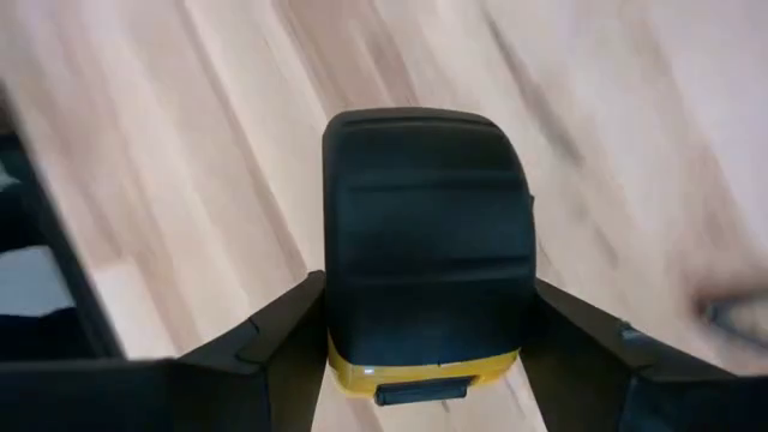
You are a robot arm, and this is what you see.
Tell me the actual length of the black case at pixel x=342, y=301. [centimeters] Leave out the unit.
7.1

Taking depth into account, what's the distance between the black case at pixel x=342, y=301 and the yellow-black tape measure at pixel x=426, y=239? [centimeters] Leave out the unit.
2.2

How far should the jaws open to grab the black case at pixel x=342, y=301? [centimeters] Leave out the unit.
4.6

